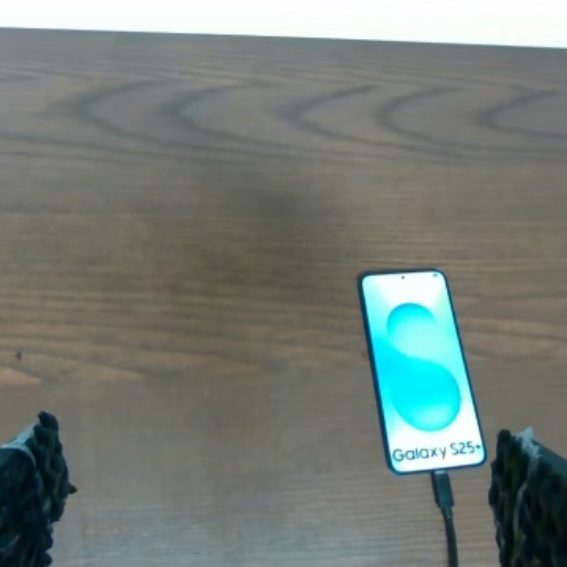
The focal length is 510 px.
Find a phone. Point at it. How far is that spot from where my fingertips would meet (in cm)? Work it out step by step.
Where the fingertips would meet: at (279, 465), depth ~ 9.5 cm
Phone: at (432, 433), depth ~ 37.9 cm
Forward = object depth - fingertip depth = 37.9 - 9.5 = 28.4 cm
Right of the fingertips ~ 11.1 cm
Down from the fingertips ~ 7.8 cm
Straight-line distance = sqrt(forward**2 + right**2 + down**2) = sqrt(28.4**2 + 11.1**2 + 7.8**2) = 31.5 cm
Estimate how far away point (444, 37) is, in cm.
54.8
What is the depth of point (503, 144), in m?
0.508
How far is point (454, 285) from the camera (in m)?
0.439
